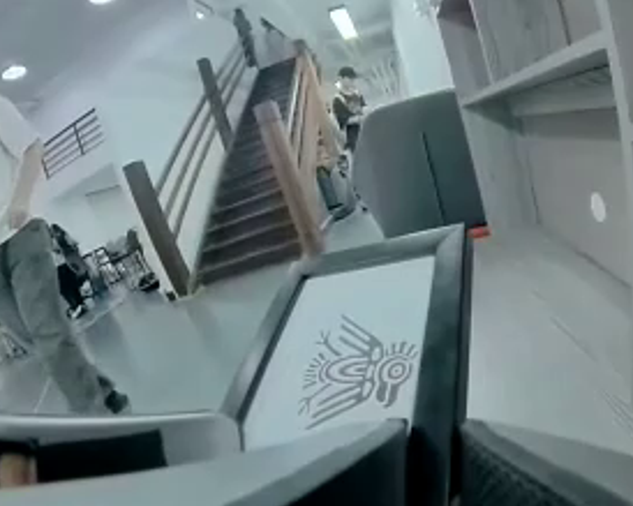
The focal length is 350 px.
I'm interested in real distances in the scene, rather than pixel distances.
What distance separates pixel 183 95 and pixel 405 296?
4.647 m

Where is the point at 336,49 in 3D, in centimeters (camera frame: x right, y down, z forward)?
(13.6, -277.9, 448.5)

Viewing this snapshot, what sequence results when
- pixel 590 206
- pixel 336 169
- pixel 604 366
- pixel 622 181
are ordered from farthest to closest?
pixel 336 169, pixel 590 206, pixel 622 181, pixel 604 366

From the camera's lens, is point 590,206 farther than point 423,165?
No

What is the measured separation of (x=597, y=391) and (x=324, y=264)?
0.326 m

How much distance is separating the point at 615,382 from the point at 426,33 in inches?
78.15

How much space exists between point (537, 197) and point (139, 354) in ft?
9.372

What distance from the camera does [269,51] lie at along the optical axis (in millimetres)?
5242

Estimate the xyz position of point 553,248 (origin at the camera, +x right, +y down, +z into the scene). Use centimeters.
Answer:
(47.8, -1.0, 60.1)

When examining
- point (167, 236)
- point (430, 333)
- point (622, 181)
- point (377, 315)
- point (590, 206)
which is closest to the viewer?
point (430, 333)

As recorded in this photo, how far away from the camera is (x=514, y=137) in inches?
27.11

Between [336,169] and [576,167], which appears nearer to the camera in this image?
[576,167]

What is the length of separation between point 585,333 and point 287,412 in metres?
0.412

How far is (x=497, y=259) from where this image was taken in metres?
0.660

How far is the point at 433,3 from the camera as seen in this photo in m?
0.637

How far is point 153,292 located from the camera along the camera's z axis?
4.420 meters

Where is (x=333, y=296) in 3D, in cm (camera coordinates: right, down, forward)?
(0.8, 2.1, 17.0)

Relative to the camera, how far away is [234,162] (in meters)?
4.385

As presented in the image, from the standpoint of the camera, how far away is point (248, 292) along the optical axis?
2.985 meters

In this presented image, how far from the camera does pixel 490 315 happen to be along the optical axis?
494 millimetres

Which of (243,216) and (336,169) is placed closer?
(243,216)

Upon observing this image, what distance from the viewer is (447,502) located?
9.1cm

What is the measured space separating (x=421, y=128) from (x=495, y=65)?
452 millimetres
